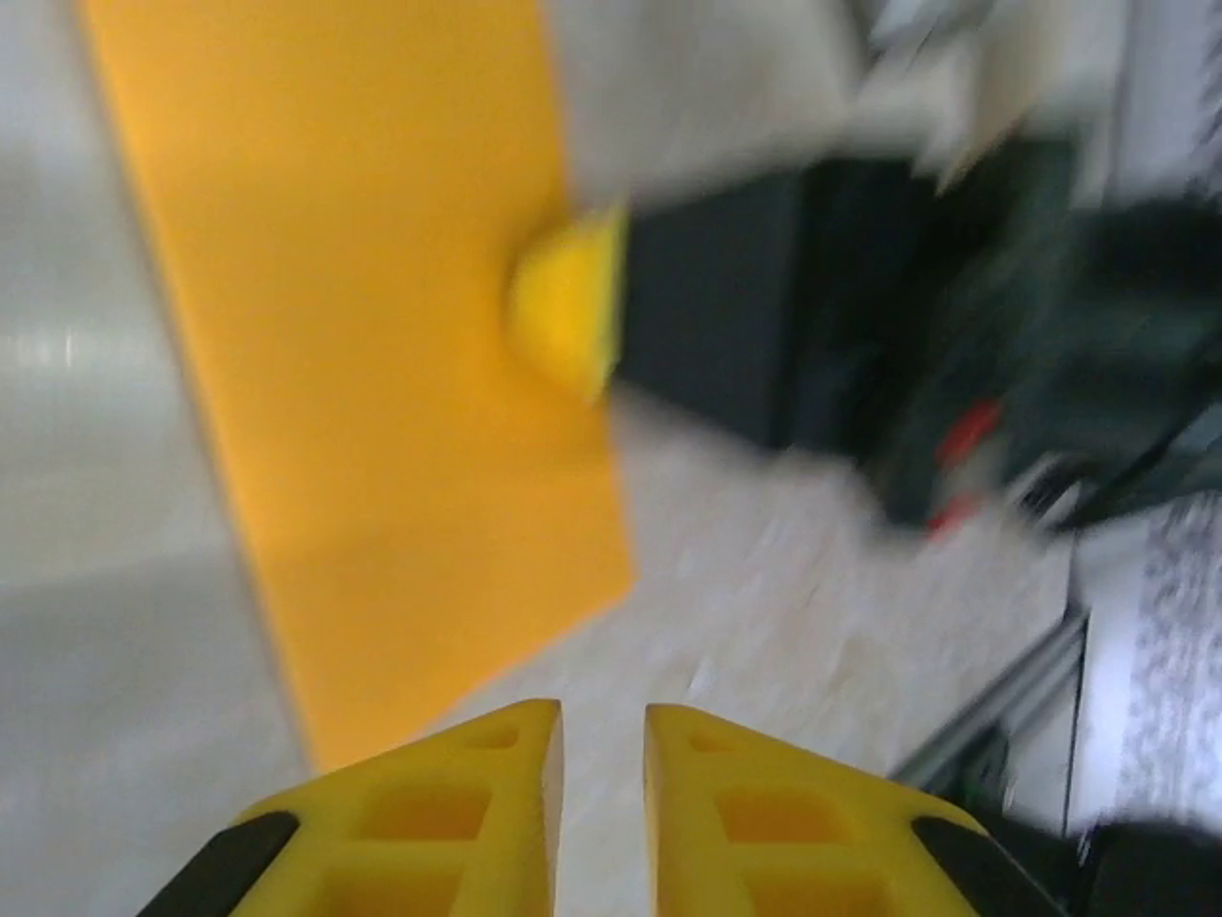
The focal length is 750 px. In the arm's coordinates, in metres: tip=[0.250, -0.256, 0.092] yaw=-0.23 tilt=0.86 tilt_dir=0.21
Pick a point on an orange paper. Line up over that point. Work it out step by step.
Orange paper: at (346, 167)
Going straight down, the gripper lands at: (308, 599)
Gap right in the picture ~ 0.010 m
Gap up in the picture ~ 0.085 m
Picture right, in the arm's axes = (cos(yaw), sin(yaw)) = (cos(-0.23), sin(-0.23)) = (0.974, -0.228)
Picture up, in the arm's axes = (-sin(yaw), cos(yaw)) = (0.228, 0.974)
Move = gap right * picture right + gap up * picture up = 0.010 * (0.974, -0.228) + 0.085 * (0.228, 0.974) = (0.029, 0.081) m
Target = tip + move = (0.250, -0.256) + (0.029, 0.081) = (0.279, -0.175) m
Length of the move = sqrt(0.029**2 + 0.081**2) = 0.086 m
Already lined up (within 0.02 m)? 0.086 >= 0.02, so no
